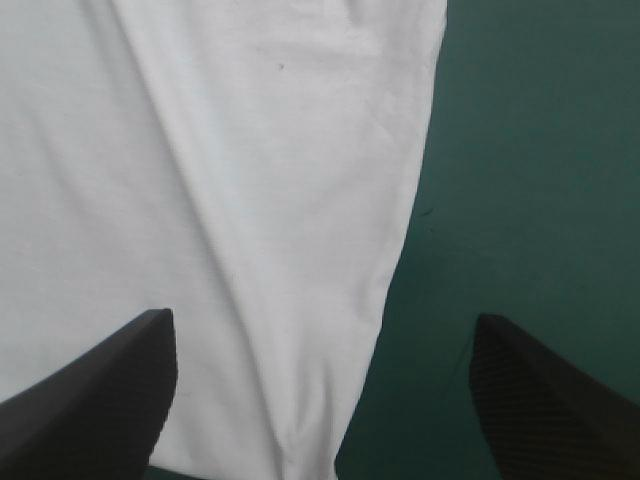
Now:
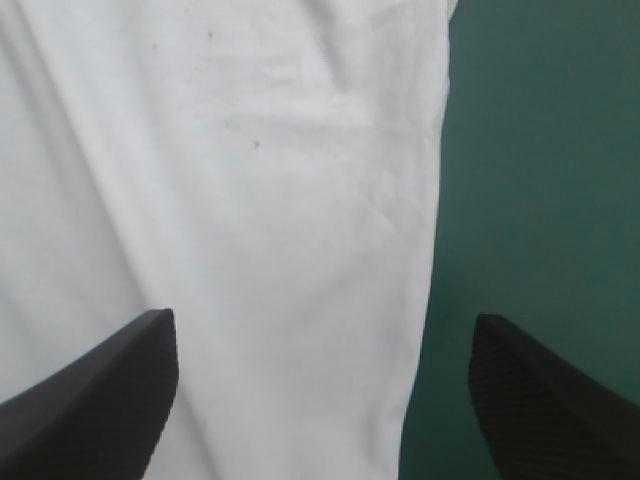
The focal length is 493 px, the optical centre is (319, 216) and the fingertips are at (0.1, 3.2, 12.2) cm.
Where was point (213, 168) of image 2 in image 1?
[245, 84]
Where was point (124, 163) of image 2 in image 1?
[171, 76]
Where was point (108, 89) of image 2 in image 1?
[158, 13]
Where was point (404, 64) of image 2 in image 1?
[409, 5]
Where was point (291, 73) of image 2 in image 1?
[315, 9]
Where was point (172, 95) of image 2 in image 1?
[212, 21]
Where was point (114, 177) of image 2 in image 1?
[163, 88]
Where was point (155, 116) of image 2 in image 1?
[198, 38]
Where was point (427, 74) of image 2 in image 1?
[428, 14]
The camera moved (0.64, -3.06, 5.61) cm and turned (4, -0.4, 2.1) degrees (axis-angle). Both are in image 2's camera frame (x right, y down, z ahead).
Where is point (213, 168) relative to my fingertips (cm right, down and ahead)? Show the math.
Match in image 1: (245, 84)
Lens distortion: small
Without the rotation = (245, 84) rotated by (-4, 0.4, -2.1) degrees = (246, 123)
Parallax in y = 123 − 168 = -45 px
Pixels from centre = 123 − 216 = -93 px
Depth = (focal length × move down − pixels from centre × move ahead) ÷ parallax = (493 × (-3.06) − (-93) × 5.61) ÷ (-45) = (-1508.58 − (-521.73)) ÷ (-45) = -986.85 ÷ (-45) = 21.9 cm
Right of the camera = (x − centre x) × depth ÷ focal length = (213 − 319) × 21.9 ÷ 493 = -4.7 cm
Down from the camera = (y − centre y) × depth ÷ focal length = (168 − 216) × 21.9 ÷ 493 = -2.1 cm
From the fingertips = (right, down, depth) − fingertips = (-4.7, -2.1, 21.9) − (0.1, 3.2, 12.2) = (-4.8, -5.3, 9.7) cm
Between the fingers? no
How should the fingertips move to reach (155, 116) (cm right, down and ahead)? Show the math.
Match in image 1: (198, 38)
Lens distortion: small
Without the rotation = (198, 38) rotated by (-4, 0.4, -2.1) degrees = (199, 81)
Parallax in x = 199 − 155 = 44 px
Pixels from centre = 199 − 319 = -120 px
Depth = (focal length × move right − pixels from centre × move ahead) ÷ parallax = (493 × 0.64 − (-120) × 5.61) ÷ 44 = (315.52 − (-673.2)) ÷ 44 = 988.72 ÷ 44 = 22.5 cm
Right of the camera = (x − centre x) × depth ÷ focal length = (155 − 319) × 22.5 ÷ 493 = -7.5 cm
Down from the camera = (y − centre y) × depth ÷ focal length = (116 − 216) × 22.5 ÷ 493 = -4.6 cm
From the fingertips = (right, down, depth) − fingertips = (-7.5, -4.6, 22.5) − (0.1, 3.2, 12.2) = (-7.6, -7.8, 10.3) cm
Between the fingers? no
